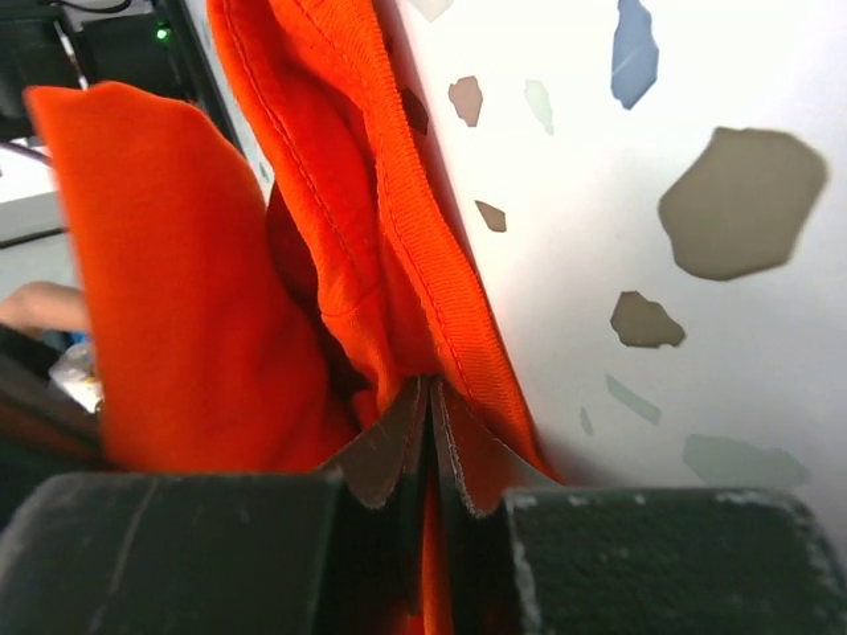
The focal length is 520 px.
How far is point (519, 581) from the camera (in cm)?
2.9
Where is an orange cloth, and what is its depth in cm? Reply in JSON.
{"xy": [219, 327], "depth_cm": 12.3}
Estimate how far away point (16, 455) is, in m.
0.103
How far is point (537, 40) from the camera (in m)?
0.069
